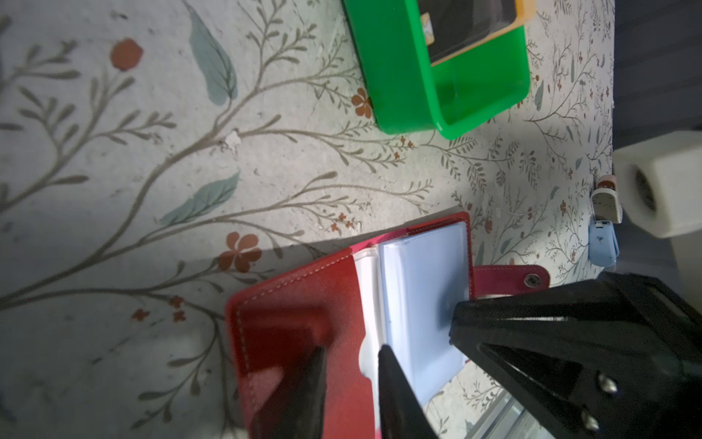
[request] Would the test x > width / 2 evaluate to true for the metal snap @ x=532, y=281? Format: JSON
[reply] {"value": "yes"}
[request] Looking at a transparency of this image from its reverse side, is the metal snap to the right or left? Format: JSON
[reply] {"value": "left"}
